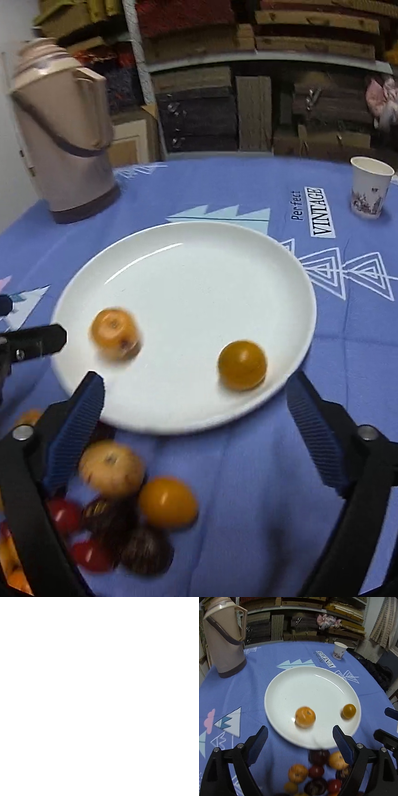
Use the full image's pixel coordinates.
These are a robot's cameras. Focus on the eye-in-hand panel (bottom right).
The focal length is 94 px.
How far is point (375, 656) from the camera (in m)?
1.040
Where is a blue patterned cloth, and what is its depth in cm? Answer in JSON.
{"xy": [251, 692], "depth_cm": 26.9}
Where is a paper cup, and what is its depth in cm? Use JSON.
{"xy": [340, 650], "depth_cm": 39.6}
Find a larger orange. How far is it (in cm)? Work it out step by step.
Pixel: (305, 716)
Endpoints: (305, 728), (305, 706)
Span in the image = 728 − 706 = 22 px
True span ≈ 4.7 cm
Depth = focal length × true span ÷ span in the image = 94 × 4.7 ÷ 22 = 20.1 cm
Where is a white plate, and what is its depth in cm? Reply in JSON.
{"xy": [315, 682], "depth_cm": 30.1}
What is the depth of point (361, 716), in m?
0.245
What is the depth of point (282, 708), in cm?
23.4
